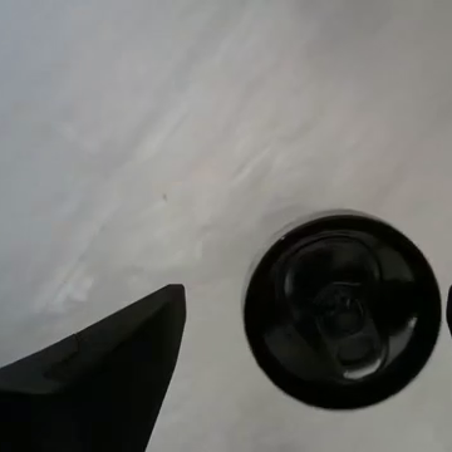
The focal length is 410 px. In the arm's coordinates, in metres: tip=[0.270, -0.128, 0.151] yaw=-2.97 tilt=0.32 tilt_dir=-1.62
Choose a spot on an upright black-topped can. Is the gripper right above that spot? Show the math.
Upright black-topped can: at (342, 312)
Spot straight below the gripper: (312, 299)
Error right in the image ≈ 0.009 m
Error up in the image ≈ -0.004 m
Image right, in the arm's axes = (cos(yaw), sin(yaw)) = (cos(-2.97), sin(-2.97)) = (-0.985, -0.171)
Image up, in the arm's axes = (-sin(yaw), cos(yaw)) = (0.171, -0.985)
Move = error right * image right + error up * image up = 0.009 * (-0.985, -0.171) + (-0.004) * (0.171, -0.985) = (-0.010, 0.002) m
New position = tip + move = (0.270, -0.128) + (-0.010, 0.002) = (0.260, -0.126) m
Length of the move = sqrt((-0.010)^2 + 0.002^2) = 0.010 m
Lined up (within 0.02 m)? 0.010 < 0.02, so yes
